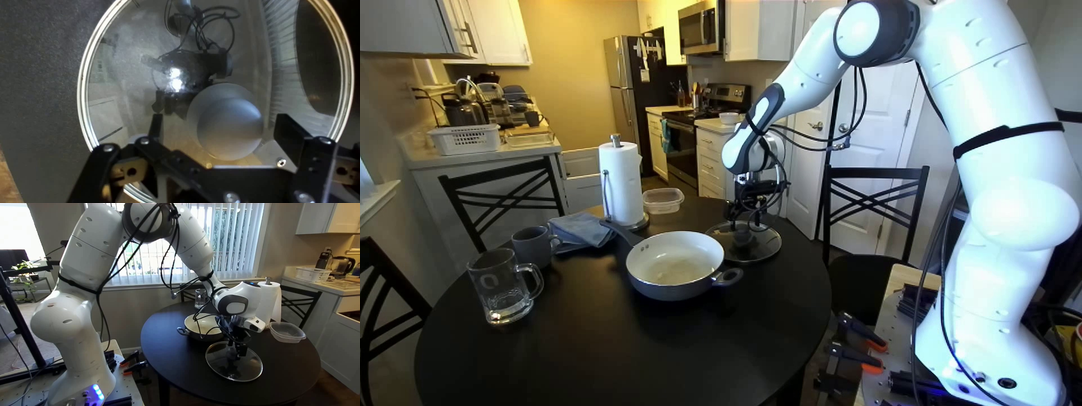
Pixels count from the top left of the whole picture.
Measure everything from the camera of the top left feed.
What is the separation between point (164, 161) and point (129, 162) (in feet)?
0.10

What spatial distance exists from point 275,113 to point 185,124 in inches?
3.78

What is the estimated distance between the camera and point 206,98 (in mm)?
168

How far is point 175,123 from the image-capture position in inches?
8.46

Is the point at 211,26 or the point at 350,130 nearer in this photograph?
the point at 211,26

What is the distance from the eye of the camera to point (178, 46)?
0.627 ft

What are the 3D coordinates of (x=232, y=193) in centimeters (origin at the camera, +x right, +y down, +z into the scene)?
(1.8, 3.1, 7.0)

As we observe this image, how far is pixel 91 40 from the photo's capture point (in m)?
0.18

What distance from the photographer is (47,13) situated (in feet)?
0.59

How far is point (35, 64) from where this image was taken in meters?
0.19

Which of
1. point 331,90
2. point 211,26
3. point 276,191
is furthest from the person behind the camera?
point 331,90

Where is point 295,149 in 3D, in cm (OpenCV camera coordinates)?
(7.3, 3.0, 13.2)

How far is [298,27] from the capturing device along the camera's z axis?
0.618 feet

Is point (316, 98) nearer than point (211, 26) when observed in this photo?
No

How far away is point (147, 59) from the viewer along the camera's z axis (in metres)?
0.19

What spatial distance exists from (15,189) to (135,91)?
0.612 ft

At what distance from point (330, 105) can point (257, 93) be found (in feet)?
0.26
